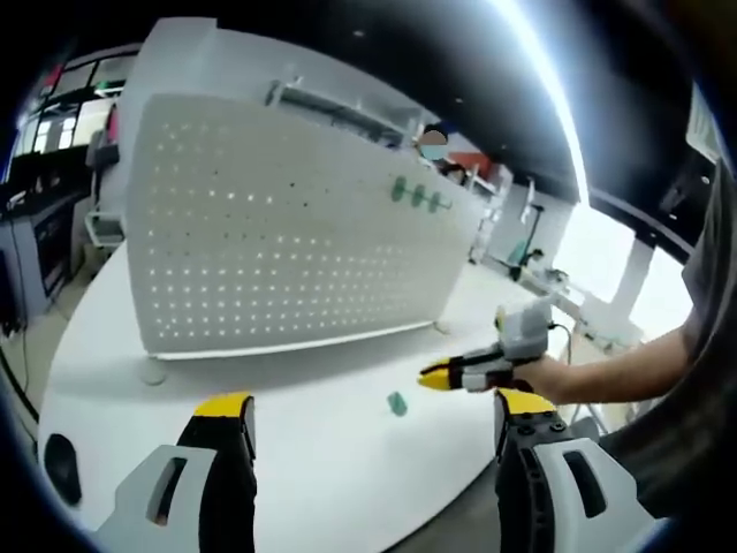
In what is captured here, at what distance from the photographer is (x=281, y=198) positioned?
0.950ft

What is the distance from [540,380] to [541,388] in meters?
0.013

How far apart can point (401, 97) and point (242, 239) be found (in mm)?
3459

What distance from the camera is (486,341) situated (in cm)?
67.5

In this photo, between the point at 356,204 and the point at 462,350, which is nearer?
the point at 356,204

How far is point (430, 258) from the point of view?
0.535 meters

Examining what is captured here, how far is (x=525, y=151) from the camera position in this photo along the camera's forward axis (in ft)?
9.999

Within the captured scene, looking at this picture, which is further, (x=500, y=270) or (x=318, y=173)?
(x=500, y=270)

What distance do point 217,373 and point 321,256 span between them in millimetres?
252

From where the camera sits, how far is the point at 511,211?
172.82 inches

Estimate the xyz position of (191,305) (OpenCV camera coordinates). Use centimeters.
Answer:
(-25.2, 3.4, 27.4)

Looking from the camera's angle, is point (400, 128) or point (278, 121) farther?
point (400, 128)

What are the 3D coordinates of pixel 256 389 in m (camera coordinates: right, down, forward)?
(-0.172, 0.162, 0.310)

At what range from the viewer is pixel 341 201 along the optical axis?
0.342 metres

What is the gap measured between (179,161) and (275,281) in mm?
220

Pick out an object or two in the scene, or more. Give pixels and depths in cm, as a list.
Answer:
- loose green hook (397, 403): 36.4 cm
- white pegboard (288, 229): 31.6 cm
- white table (299, 461): 23.1 cm

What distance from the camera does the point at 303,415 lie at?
0.987 feet

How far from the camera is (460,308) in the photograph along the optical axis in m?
0.868
